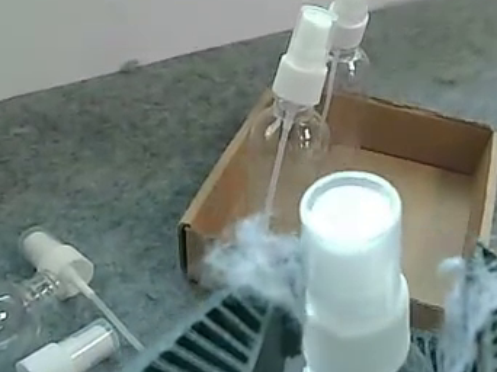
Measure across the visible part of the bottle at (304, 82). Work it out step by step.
Real span ≈ 10.9 cm
Opposite edges: (267, 214), (325, 10)
Apparent span = √((325 - 267)² + (214 - 10)²) = 212 px
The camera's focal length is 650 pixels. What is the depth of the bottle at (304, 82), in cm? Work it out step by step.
Distance from the camera = focal length · real span / apparent span = 650 · 10.9 / 212 = 33.4 cm
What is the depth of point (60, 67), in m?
0.478
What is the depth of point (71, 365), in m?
0.297
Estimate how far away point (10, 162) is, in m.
0.417
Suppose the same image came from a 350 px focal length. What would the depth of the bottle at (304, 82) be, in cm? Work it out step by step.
Distance from the camera = focal length · real span / apparent span = 350 · 10.9 / 212 = 18.0 cm
